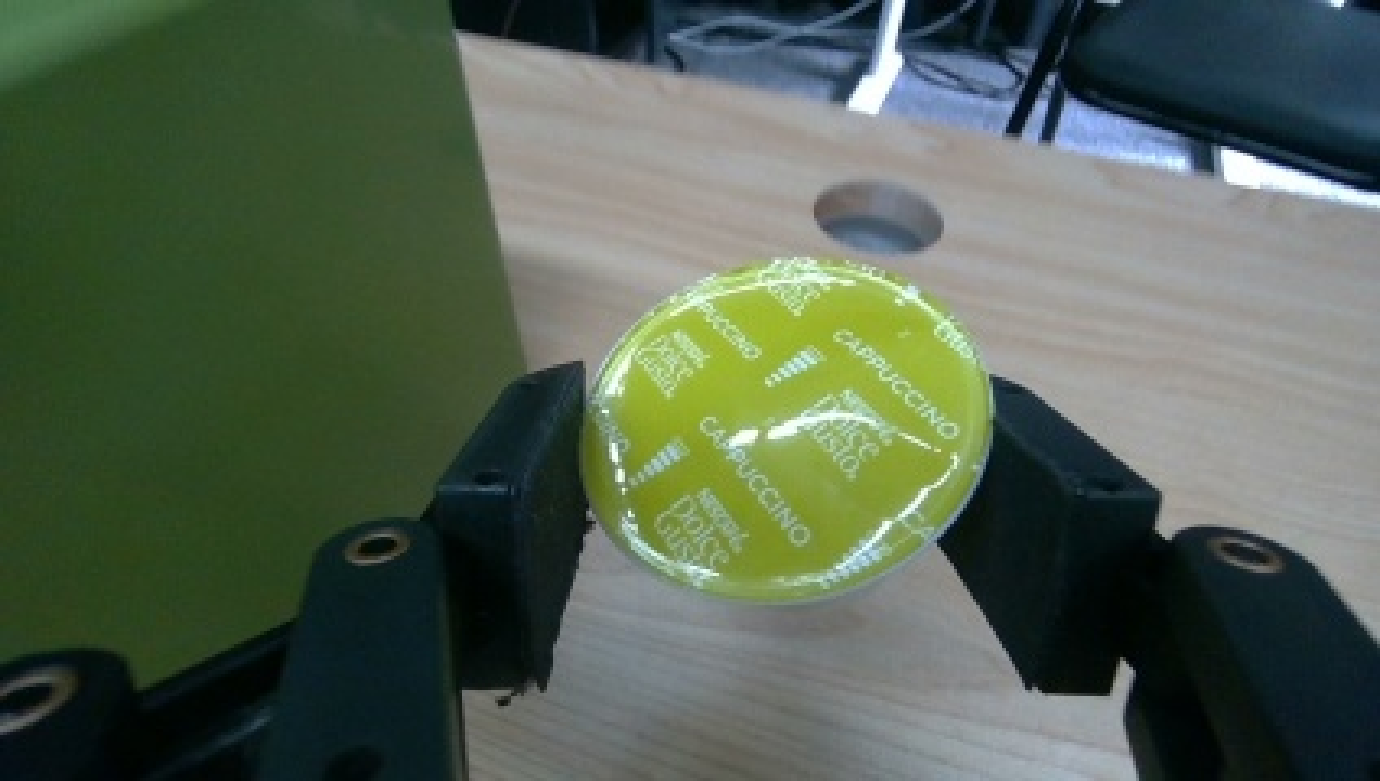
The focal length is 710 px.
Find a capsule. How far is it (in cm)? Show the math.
Location: (789, 427)
Opposite edges: (590, 405), (984, 455)
Size in pixels = √((984 - 590)² + (455 - 405)²) = 397 px
Physical size ≈ 4.9 cm
Distance = focal length × physical size / size in pixels = 710 × 4.9 / 397 = 8.8 cm
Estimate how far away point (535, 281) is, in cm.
24.8
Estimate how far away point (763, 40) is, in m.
1.757
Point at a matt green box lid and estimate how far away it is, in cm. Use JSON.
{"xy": [229, 327], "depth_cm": 11.1}
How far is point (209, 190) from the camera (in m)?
0.102
